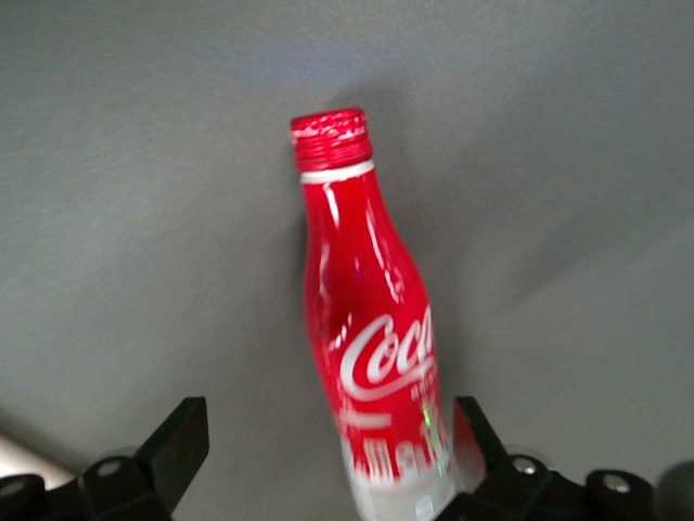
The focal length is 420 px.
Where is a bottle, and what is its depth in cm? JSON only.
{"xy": [373, 337], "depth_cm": 15.0}
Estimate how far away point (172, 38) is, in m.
0.151
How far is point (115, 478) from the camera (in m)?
0.092
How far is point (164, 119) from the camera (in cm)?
16.1
